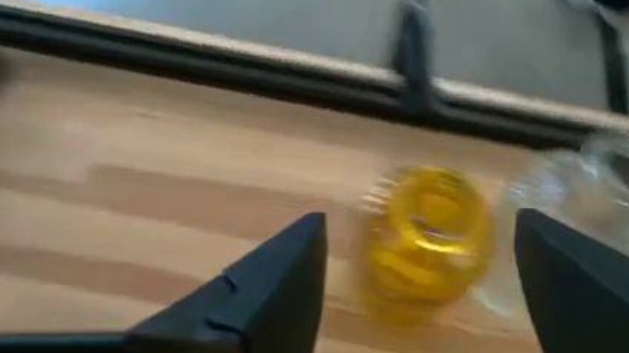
1. Are the gripper fingertips closer than 200mm to the yellow vase near (430,231)?
Yes
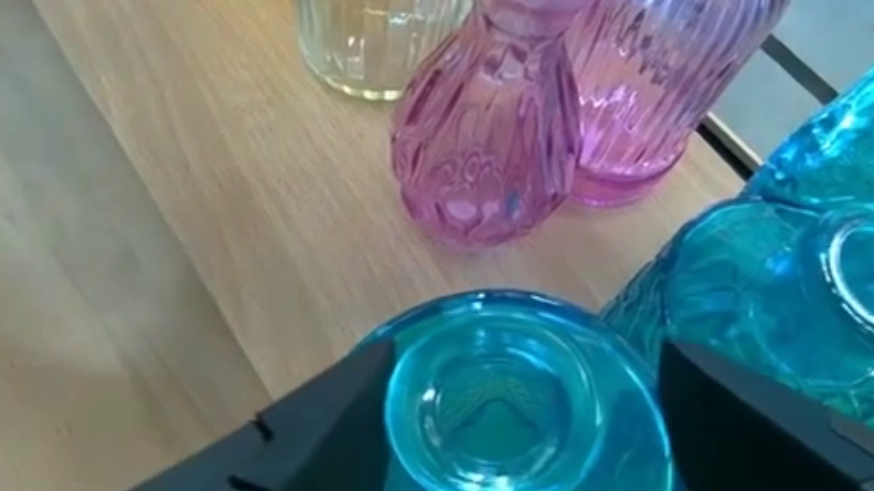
2. Are the gripper fingertips closer than 30mm to the teal-blue vase near (506,431)?
Yes
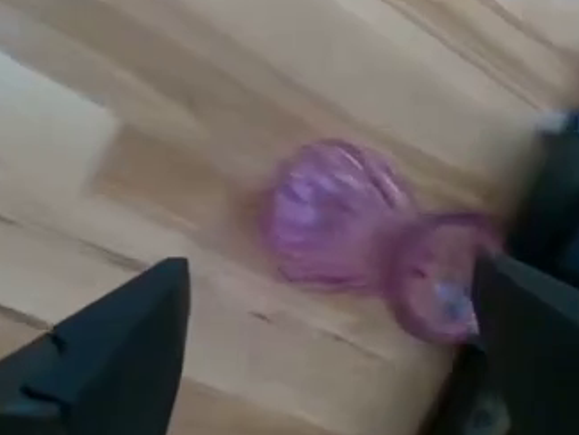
3. Are the gripper fingertips closer than 69mm to the pink vase near (325,238)?
No
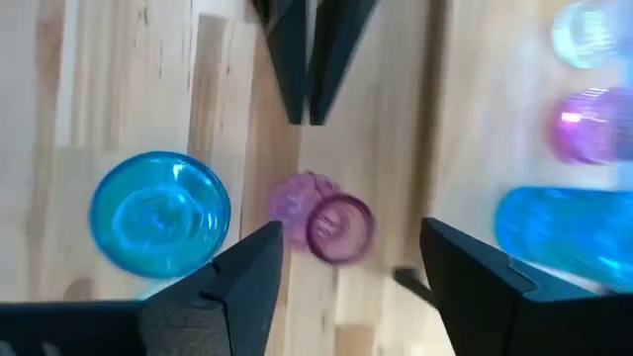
4. Are the gripper fingertips closer than 40mm to the small pink vase near (328,222)?
No
